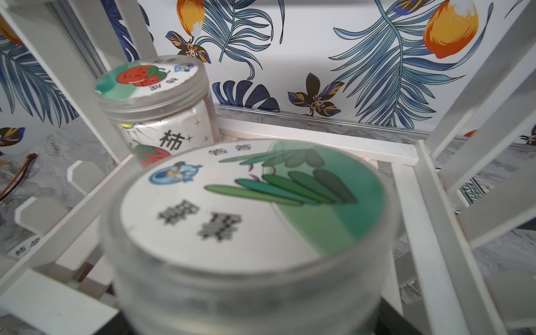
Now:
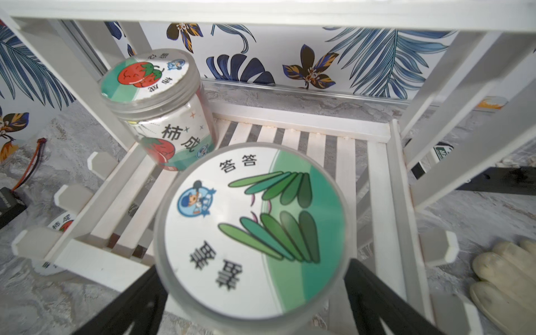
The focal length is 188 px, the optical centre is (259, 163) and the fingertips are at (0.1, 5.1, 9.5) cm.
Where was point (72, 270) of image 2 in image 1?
[18, 315]
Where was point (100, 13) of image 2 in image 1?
out of view
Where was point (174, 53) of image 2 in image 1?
[183, 58]
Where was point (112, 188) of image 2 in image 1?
[93, 206]
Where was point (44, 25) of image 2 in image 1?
[40, 10]
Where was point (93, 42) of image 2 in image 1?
[95, 40]
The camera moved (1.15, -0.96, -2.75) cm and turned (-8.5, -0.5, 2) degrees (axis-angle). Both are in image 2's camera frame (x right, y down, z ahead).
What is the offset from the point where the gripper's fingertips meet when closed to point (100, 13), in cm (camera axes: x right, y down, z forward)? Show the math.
Same point in image 1: out of view, so can't triangulate
Depth by eye: about 9.4 cm
Right of the camera: about -8.0 cm
Down from the camera: about -7.0 cm
From the fingertips = (right, down, depth) - fingertips = (-8.0, -7.0, 9.4) - (0.1, 5.1, 9.5) = (-8.1, -12.1, -0.1) cm
Between the fingers? no
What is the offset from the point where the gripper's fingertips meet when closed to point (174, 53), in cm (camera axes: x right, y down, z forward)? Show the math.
Same point in image 1: (183, 58)
Lens distortion: small
With the camera's turn undone = (183, 58) rotated by (8.5, 0.5, -2) degrees = (173, 21)
Disparity in y = 21 - 53 = -32 px
Pixels from centre = 21 - 163 = -142 px
Depth = (focal length * move down - pixels from centre * move ahead) / disparity = (188 * (-0.96) - (-142) * (-2.75)) / (-32) = (-180.48 - 390.5) / (-32) = -570.98 / (-32) = 17.8 cm
Right of the camera: about -8.0 cm
Down from the camera: about -9.8 cm
From the fingertips = (right, down, depth) - fingertips = (-8.0, -9.8, 17.8) - (0.1, 5.1, 9.5) = (-8.1, -14.9, 8.3) cm
Between the fingers? no
